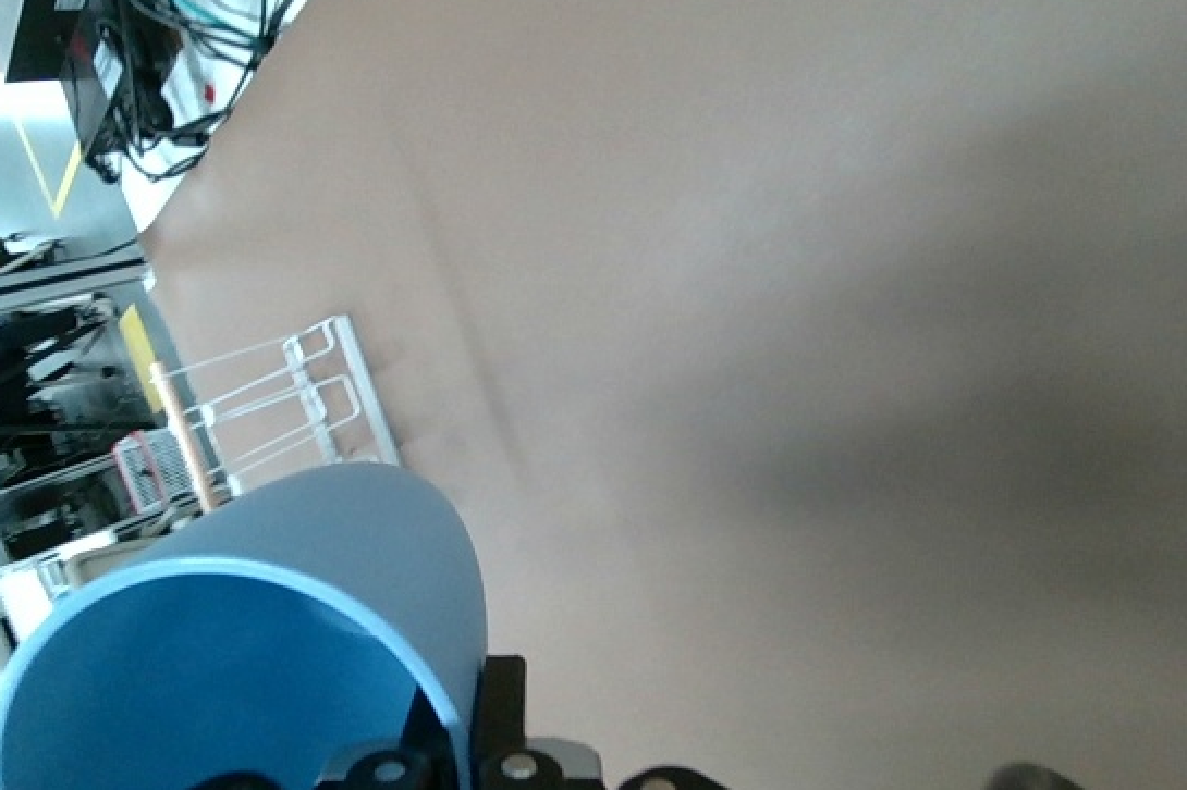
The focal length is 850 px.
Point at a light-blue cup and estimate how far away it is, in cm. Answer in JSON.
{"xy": [268, 640], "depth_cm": 21.3}
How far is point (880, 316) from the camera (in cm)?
44.1
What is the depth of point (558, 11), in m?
0.541
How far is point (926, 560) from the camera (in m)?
0.462
